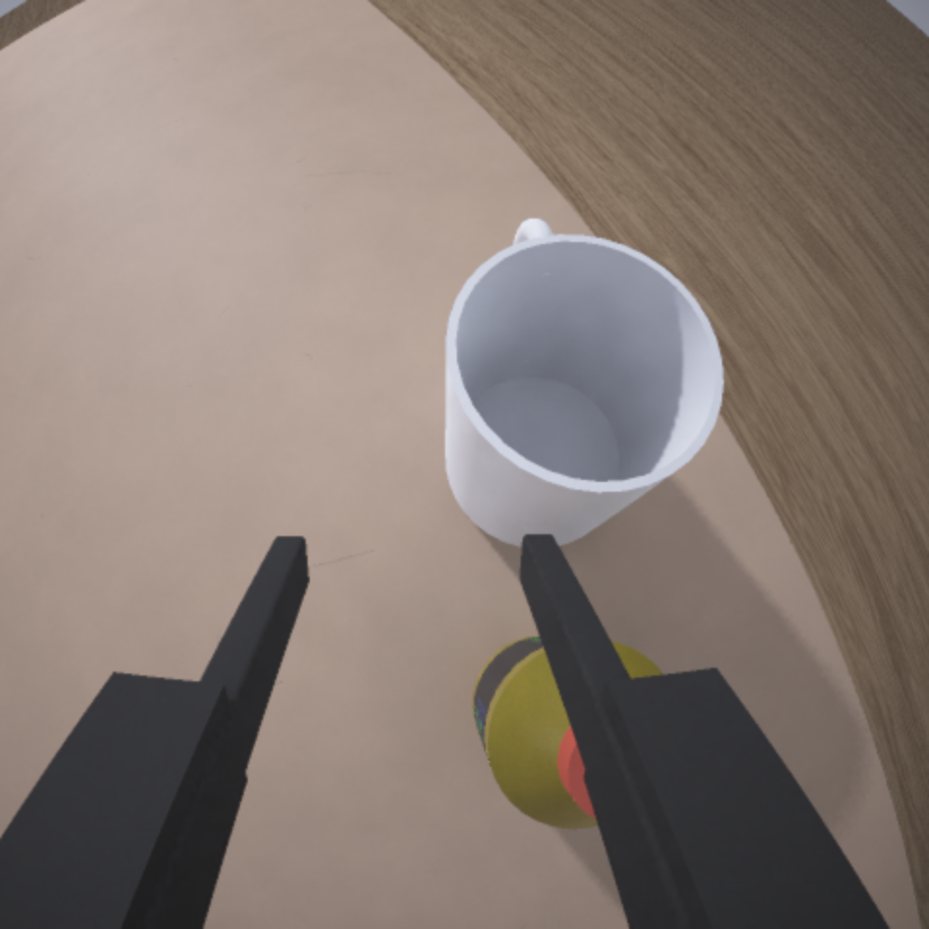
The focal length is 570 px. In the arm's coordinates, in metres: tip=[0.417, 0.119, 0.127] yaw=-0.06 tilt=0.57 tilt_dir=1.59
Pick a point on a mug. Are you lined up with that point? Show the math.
Mug: at (571, 384)
Where the gripper would land: (428, 592)
Error right in the picture ≈ 0.074 m
Error up in the picture ≈ 0.101 m
Picture right, in the arm's axes = (cos(yaw), sin(yaw)) = (cos(-0.06), sin(-0.06)) = (0.998, -0.060)
Picture up, in the arm's axes = (-sin(yaw), cos(yaw)) = (0.060, 0.998)
Move = error right × picture right + error up × picture up = 0.074 × (0.998, -0.060) + 0.101 × (0.060, 0.998) = (0.080, 0.096) m
New position = tip + move = (0.417, 0.119) + (0.080, 0.096) = (0.497, 0.215) m
Length of the move = √(0.080² + 0.096²) = 0.125 m
Lined up (within 0.02 m)? 0.125 ≥ 0.02, so no
